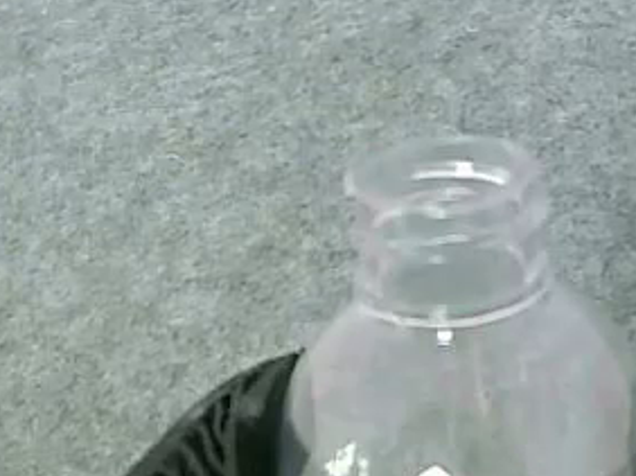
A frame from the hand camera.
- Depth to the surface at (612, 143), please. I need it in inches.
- 11.1 inches
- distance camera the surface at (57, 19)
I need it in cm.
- 41.2 centimetres
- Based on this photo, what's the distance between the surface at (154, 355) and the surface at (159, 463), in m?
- 0.197 metres
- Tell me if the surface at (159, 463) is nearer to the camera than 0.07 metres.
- no
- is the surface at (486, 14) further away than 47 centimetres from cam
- no
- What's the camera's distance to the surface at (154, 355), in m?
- 0.309 metres
